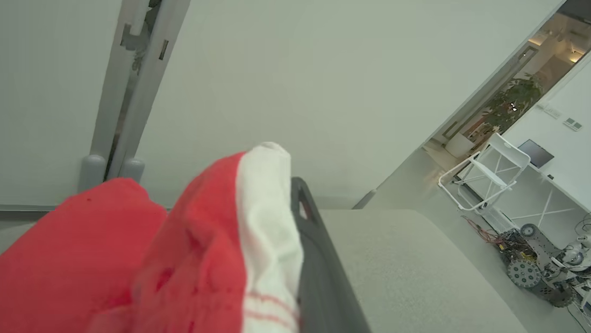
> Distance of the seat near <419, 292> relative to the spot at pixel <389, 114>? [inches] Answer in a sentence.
The segment joining the spot at pixel <389, 114> and the seat near <419, 292> has a length of 20.2 inches.
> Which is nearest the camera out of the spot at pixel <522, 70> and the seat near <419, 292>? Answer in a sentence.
Comparing the spot at pixel <522, 70> with the seat near <419, 292>, the nearer to the camera is the seat near <419, 292>.
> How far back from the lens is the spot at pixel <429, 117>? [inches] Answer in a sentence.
From the lens, the spot at pixel <429, 117> is about 38.0 inches away.
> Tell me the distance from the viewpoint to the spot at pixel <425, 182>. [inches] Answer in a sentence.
The camera depth at the spot at pixel <425, 182> is 110.1 inches.
